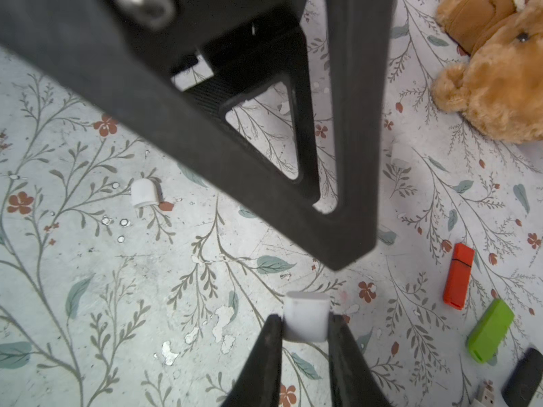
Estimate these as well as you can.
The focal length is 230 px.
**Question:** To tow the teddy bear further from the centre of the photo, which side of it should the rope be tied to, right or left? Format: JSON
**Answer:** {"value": "right"}

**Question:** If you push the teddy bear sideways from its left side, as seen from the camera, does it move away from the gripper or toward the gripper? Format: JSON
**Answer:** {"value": "away from the gripper"}

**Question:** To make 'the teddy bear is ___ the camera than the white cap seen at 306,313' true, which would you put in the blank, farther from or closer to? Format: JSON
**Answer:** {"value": "farther from"}

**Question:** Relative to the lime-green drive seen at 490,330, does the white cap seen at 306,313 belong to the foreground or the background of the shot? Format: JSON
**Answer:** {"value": "the foreground"}

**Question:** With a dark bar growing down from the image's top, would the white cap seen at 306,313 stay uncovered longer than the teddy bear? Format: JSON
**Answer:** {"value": "yes"}

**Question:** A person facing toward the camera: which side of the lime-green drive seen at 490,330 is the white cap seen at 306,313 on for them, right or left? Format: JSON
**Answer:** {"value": "right"}

